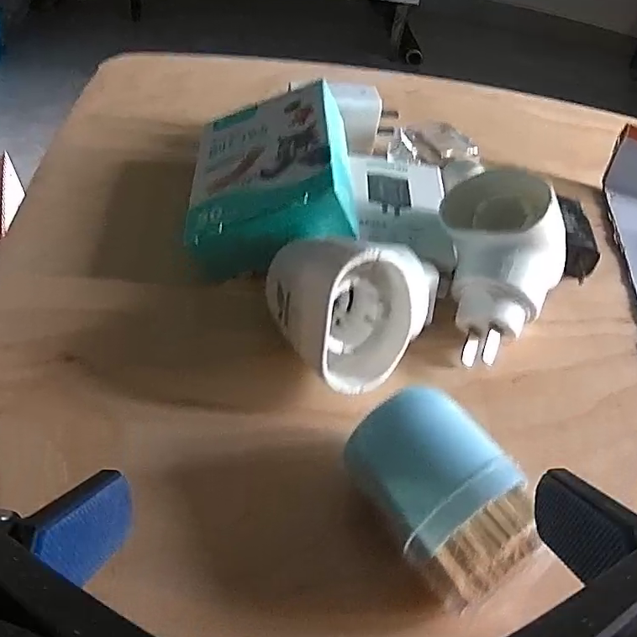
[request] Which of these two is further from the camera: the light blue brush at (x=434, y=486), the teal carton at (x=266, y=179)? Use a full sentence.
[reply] Depth comparison of the light blue brush at (x=434, y=486) and the teal carton at (x=266, y=179): the farther is the teal carton.
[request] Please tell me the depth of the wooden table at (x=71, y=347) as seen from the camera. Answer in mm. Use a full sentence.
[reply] The wooden table at (x=71, y=347) is at a depth of 226 millimetres.
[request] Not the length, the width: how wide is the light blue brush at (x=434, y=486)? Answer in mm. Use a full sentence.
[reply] The span of the light blue brush at (x=434, y=486) from edge to edge is 40 millimetres.
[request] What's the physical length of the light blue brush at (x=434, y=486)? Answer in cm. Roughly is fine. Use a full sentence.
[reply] The overall length of the light blue brush at (x=434, y=486) works out to 6 centimetres.
